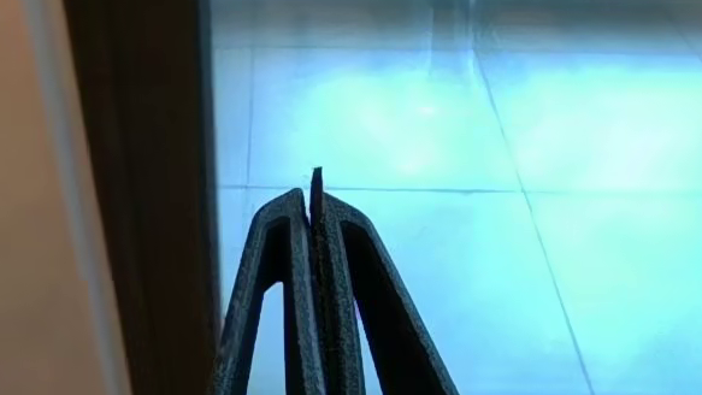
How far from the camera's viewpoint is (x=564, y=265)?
0.923m

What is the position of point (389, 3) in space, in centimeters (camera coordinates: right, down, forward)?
(3.0, -16.4, 69.2)

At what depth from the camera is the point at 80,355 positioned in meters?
0.739

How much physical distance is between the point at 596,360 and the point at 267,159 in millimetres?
536

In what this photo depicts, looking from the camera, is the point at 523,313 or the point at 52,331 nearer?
the point at 52,331

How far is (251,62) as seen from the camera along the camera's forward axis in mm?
714

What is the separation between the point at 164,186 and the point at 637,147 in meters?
0.463

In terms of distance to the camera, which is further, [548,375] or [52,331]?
[548,375]

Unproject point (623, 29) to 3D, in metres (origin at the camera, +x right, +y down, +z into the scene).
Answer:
(0.231, -0.143, 0.728)

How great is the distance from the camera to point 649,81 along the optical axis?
2.513 feet

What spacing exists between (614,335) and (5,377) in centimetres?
72.3

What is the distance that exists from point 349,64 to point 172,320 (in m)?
0.348

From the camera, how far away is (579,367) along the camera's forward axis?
105.8 centimetres

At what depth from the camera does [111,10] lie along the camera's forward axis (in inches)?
23.68

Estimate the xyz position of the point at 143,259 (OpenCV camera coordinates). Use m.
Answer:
(-0.214, 0.064, 0.788)

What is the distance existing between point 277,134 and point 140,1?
0.694 ft

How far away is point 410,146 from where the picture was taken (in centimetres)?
79.8

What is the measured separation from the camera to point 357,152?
0.797 m

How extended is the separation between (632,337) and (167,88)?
67.2 centimetres

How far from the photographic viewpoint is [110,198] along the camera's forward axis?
0.722m
